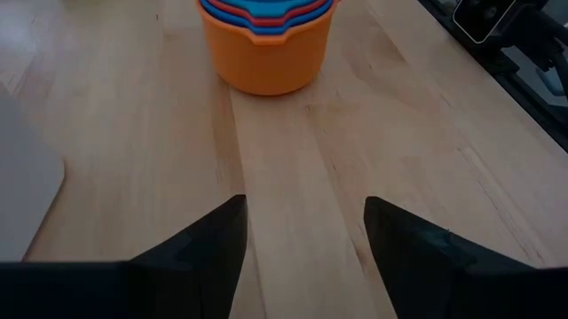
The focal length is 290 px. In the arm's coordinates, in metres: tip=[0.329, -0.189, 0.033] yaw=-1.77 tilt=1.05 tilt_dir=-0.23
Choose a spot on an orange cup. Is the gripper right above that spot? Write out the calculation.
Orange cup: pixel (267, 65)
Spot straight below the gripper: (304, 247)
Error right in the image ≈ -0.021 m
Error up in the image ≈ 0.095 m
Image right, in the arm's axes = (cos(yaw), sin(yaw)) = (cos(-1.77), sin(-1.77)) = (-0.198, -0.980)
Image up, in the arm's axes = (-sin(yaw), cos(yaw)) = (0.980, -0.198)
Move = error right · image right + error up · image up = -0.021 · (-0.198, -0.980) + 0.095 · (0.980, -0.198) = (0.097, 0.002) m
Target = tip + move = (0.329, -0.189) + (0.097, 0.002) = (0.426, -0.187) m
Distance to move = √(0.097² + 0.002²) = 0.097 m
Lined up (within 0.02 m)? 0.097 ≥ 0.02, so no
